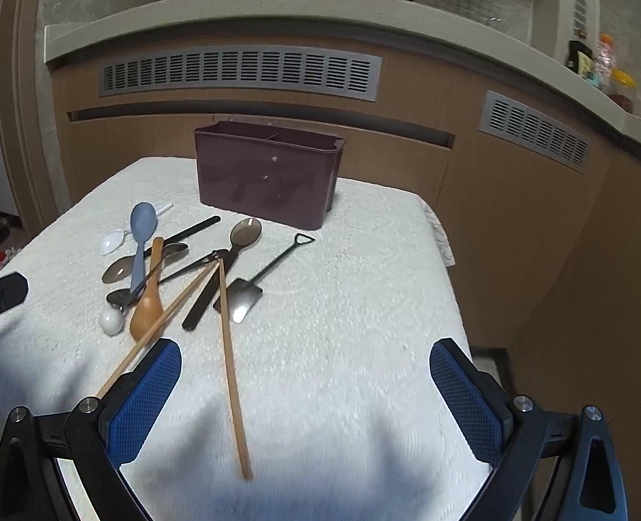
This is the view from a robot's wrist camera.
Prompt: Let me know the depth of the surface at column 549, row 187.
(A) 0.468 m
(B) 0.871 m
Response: (A) 0.468 m

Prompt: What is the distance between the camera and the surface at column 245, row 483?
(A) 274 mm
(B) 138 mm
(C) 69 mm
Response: (B) 138 mm

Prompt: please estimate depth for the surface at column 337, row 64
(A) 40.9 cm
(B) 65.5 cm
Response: (A) 40.9 cm

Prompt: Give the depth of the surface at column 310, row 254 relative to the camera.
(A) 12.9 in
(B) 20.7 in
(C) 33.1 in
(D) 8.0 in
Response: (A) 12.9 in

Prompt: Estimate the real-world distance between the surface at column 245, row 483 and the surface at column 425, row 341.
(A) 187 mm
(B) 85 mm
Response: (A) 187 mm

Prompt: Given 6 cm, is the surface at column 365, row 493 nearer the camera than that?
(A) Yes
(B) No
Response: (B) No

